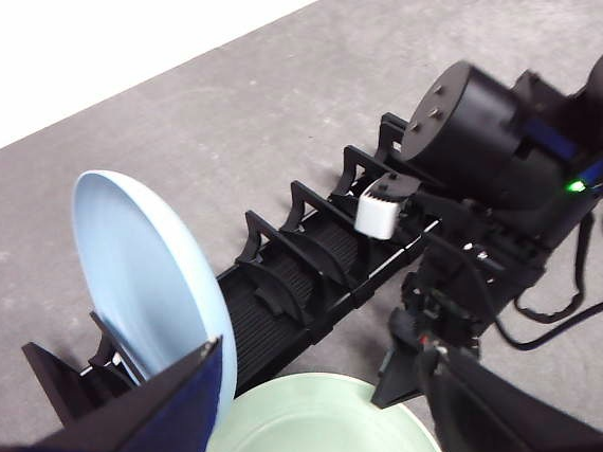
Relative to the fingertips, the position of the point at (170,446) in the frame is lower.
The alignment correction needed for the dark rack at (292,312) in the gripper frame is 2.8 centimeters to the left and 13.0 centimeters down.
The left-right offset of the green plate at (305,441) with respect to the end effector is 1.4 centimeters to the left.
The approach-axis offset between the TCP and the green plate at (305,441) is 19.1 centimeters.
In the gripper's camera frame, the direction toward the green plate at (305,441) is down.
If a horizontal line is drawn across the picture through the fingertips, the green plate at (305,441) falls below it.
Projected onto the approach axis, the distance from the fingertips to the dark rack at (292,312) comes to 27.5 centimeters.
